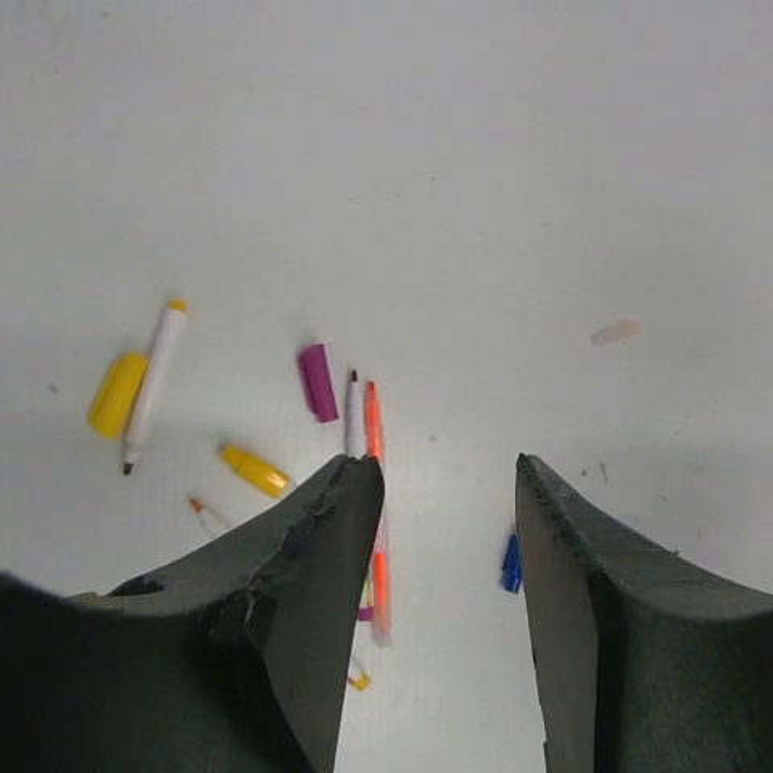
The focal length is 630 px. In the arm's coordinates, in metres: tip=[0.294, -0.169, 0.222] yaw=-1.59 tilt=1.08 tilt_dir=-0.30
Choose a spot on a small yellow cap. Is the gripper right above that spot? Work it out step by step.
Small yellow cap: pixel (110, 409)
Where the gripper would land: (271, 474)
Gap right in the image ≈ -0.076 m
Gap up in the image ≈ 0.030 m
Image right, in the arm's axes = (cos(yaw), sin(yaw)) = (cos(-1.59), sin(-1.59)) = (-0.019, -1.000)
Image up, in the arm's axes = (-sin(yaw), cos(yaw)) = (1.000, -0.019)
Move = gap right · image right + gap up · image up = -0.076 · (-0.019, -1.000) + 0.030 · (1.000, -0.019) = (0.031, 0.075) m
Target = tip + move = (0.294, -0.169) + (0.031, 0.075) = (0.325, -0.094) m
Length of the move = √(0.031² + 0.075²) = 0.081 m
Lined up (within 0.02 m)? 0.081 ≥ 0.02, so no
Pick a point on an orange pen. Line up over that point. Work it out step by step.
Orange pen: pixel (376, 427)
Where the gripper would land: (271, 474)
Gap right in the image ≈ 0.057 m
Gap up in the image ≈ 0.026 m
Image right, in the arm's axes = (cos(yaw), sin(yaw)) = (cos(-1.59), sin(-1.59)) = (-0.019, -1.000)
Image up, in the arm's axes = (-sin(yaw), cos(yaw)) = (1.000, -0.019)
Move = gap right · image right + gap up · image up = 0.057 · (-0.019, -1.000) + 0.026 · (1.000, -0.019) = (0.025, -0.057) m
Target = tip + move = (0.294, -0.169) + (0.025, -0.057) = (0.319, -0.226) m
Length of the move = √(0.025² + (-0.057)²) = 0.062 m
Lined up before moving (within 0.02 m)? 0.062 ≥ 0.02, so no
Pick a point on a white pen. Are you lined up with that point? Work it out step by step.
White pen: pixel (174, 314)
Where the gripper would land: (271, 474)
Gap right in the image ≈ -0.051 m
Gap up in the image ≈ 0.078 m
Image right, in the arm's axes = (cos(yaw), sin(yaw)) = (cos(-1.59), sin(-1.59)) = (-0.019, -1.000)
Image up, in the arm's axes = (-sin(yaw), cos(yaw)) = (1.000, -0.019)
Move = gap right · image right + gap up · image up = -0.051 · (-0.019, -1.000) + 0.078 · (1.000, -0.019) = (0.079, 0.050) m
Target = tip + move = (0.294, -0.169) + (0.079, 0.050) = (0.373, -0.119) m
Length of the move = √(0.079² + 0.050²) = 0.093 m
Lined up (within 0.02 m)? 0.093 ≥ 0.02, so no
